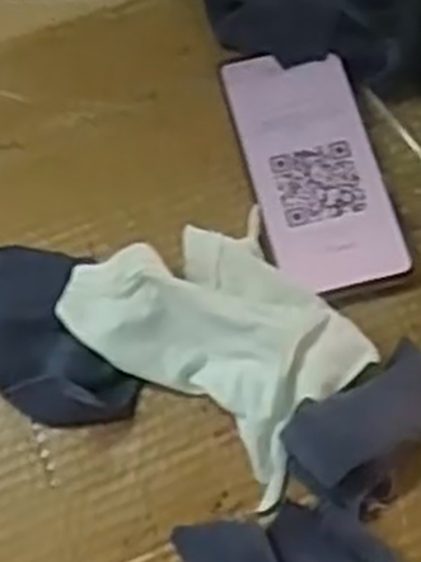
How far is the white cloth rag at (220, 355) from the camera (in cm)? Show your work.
Opposite edges: (72, 270), (286, 474)
Physical size ≈ 15.4 cm
Apparent size = √((286 - 72)² + (474 - 270)²) = 296 px
Focal length ≈ 990 px
Depth = focal length · physical size / apparent size = 990 · 15.4 / 296 = 51.5 cm
